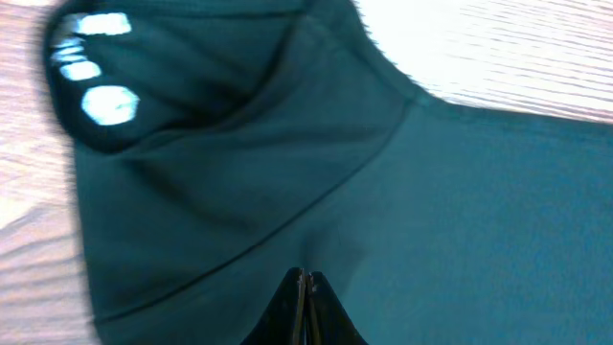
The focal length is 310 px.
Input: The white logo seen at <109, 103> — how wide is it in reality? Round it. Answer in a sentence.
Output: The span of the white logo seen at <109, 103> from edge to edge is 1 inch.
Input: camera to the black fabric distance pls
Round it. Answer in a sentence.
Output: The depth at the black fabric is 6 inches.
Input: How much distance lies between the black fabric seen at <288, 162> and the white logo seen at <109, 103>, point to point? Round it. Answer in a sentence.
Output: The vector from the black fabric seen at <288, 162> to the white logo seen at <109, 103> has a length of 3 inches.
